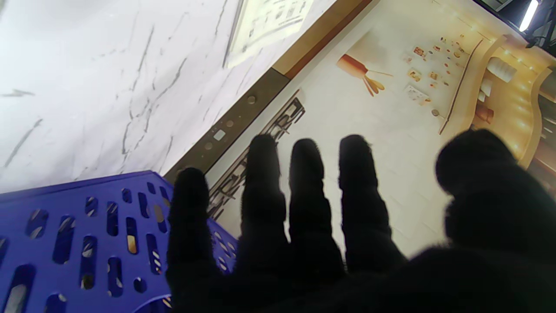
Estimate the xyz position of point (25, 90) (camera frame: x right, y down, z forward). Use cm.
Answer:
(-13.4, -3.6, 12.5)

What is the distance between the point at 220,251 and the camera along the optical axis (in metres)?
0.262

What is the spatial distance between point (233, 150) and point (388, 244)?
44.8cm

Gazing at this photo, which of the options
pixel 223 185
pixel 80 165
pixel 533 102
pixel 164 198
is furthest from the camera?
pixel 533 102

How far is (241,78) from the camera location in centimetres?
38.5

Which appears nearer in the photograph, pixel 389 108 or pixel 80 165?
pixel 80 165

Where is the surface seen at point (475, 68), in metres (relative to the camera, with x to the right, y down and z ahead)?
(0.568, -0.251, 0.657)

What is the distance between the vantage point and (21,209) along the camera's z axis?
0.146 meters

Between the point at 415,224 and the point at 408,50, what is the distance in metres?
0.472

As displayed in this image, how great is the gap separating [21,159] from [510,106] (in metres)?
0.928

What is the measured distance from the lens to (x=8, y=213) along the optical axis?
0.139m

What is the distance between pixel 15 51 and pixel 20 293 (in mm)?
117

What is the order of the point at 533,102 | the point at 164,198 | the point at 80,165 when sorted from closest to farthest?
the point at 80,165
the point at 164,198
the point at 533,102

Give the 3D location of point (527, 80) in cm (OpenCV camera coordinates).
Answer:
(71.5, -21.7, 65.2)

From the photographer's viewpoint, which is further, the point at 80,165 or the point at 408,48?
the point at 408,48

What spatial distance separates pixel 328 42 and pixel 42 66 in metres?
0.630

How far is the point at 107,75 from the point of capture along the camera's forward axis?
0.535ft

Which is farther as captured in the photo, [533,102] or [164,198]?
[533,102]

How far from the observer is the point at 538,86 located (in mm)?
643

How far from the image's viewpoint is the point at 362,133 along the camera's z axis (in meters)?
0.569

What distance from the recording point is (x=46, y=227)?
148 mm

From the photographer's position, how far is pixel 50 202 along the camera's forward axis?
163 mm

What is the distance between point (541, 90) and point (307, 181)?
3.019ft
